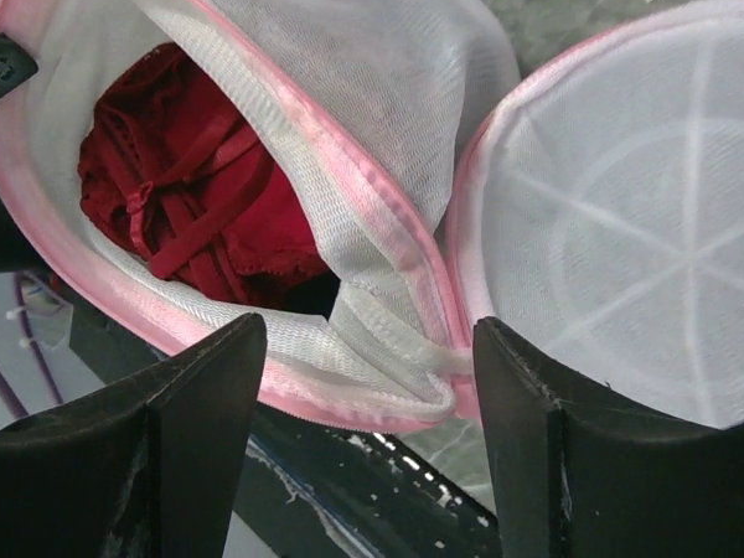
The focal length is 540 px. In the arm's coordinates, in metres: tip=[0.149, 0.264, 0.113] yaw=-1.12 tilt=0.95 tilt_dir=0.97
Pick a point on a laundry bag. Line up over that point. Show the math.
Laundry bag: at (352, 52)
Where the gripper would land: (391, 319)
Error right in the picture ≈ -0.015 m
Error up in the picture ≈ 0.079 m
Picture right, in the arm's axes = (cos(yaw), sin(yaw)) = (cos(-1.12), sin(-1.12)) = (0.436, -0.900)
Picture up, in the arm's axes = (-sin(yaw), cos(yaw)) = (0.900, 0.436)
Move = error right × picture right + error up × picture up = -0.015 × (0.436, -0.900) + 0.079 × (0.900, 0.436) = (0.065, 0.048) m
Goal = tip + move = (0.149, 0.264) + (0.065, 0.048) = (0.214, 0.312) m
Length of the move = √(0.065² + 0.048²) = 0.081 m
Lined up before the move (within 0.02 m)? 0.081 ≥ 0.02, so no
